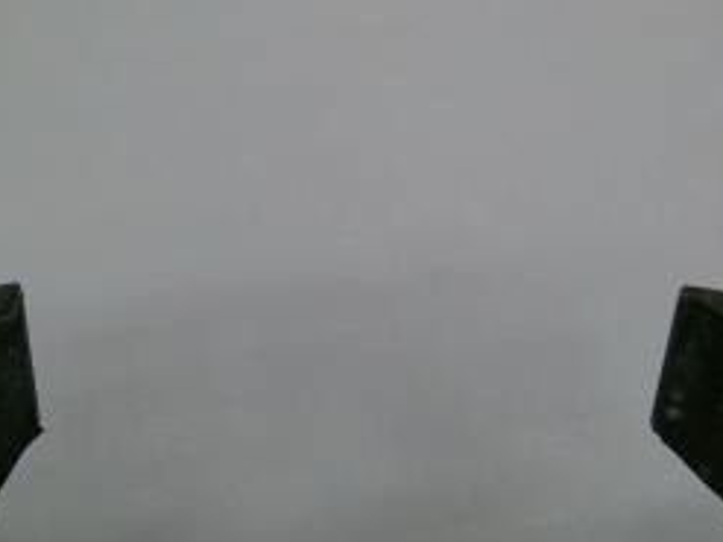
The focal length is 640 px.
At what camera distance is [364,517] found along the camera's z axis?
14.3 cm

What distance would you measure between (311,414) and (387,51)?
17.5 cm

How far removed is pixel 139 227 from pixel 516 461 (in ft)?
0.440

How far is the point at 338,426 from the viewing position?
0.519 ft

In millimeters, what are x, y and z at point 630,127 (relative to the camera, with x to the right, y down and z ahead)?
(96, -52, 246)

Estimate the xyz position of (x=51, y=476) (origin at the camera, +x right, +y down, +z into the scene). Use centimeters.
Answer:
(-7.6, 5.0, 14.5)

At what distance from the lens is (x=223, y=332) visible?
176mm

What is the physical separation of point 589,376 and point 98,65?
228mm

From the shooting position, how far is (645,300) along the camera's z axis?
19.0cm

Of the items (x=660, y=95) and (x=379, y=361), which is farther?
(x=660, y=95)

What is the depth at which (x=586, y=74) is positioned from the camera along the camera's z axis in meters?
0.268

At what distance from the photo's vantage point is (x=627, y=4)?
30.6 centimetres

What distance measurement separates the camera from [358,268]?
0.194 m

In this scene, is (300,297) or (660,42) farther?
(660,42)

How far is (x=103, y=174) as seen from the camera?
0.220 metres

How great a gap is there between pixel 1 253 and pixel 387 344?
0.418 feet

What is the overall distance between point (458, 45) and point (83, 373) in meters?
0.205

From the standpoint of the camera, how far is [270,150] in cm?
23.1

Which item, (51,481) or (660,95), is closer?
(51,481)

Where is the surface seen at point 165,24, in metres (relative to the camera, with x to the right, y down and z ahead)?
(-0.091, -0.114, 0.288)

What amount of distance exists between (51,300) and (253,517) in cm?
9.3
